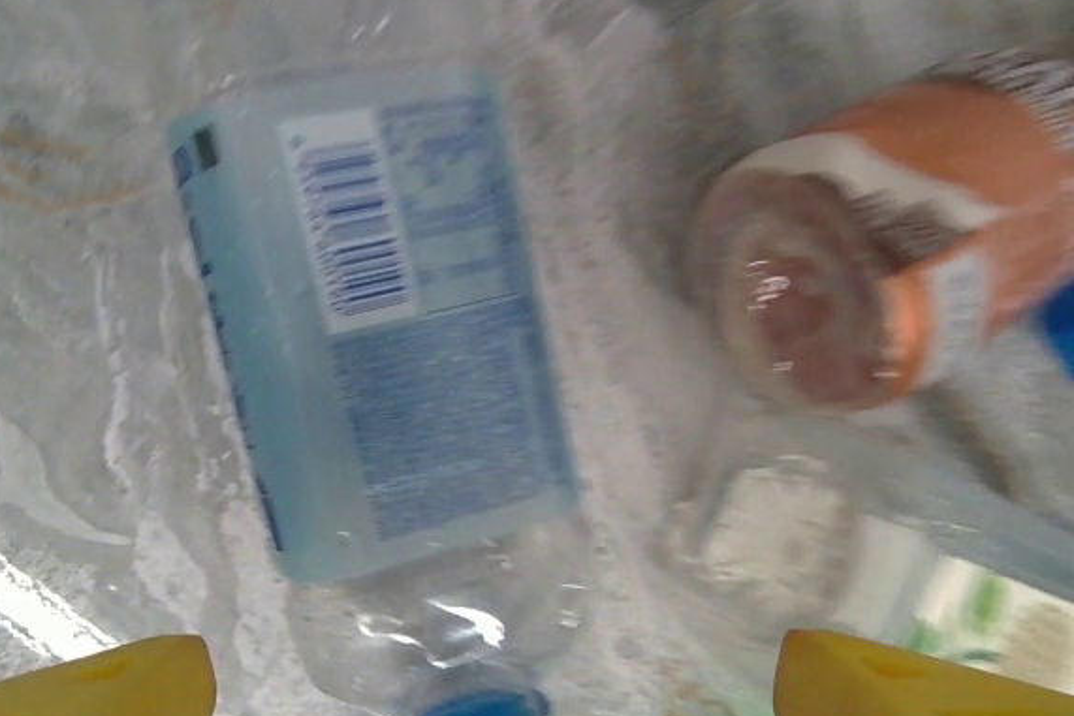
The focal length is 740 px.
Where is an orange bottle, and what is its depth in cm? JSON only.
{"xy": [879, 241], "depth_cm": 13.0}
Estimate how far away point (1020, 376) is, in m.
0.213
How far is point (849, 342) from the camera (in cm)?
14.1
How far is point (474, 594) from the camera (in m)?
0.180
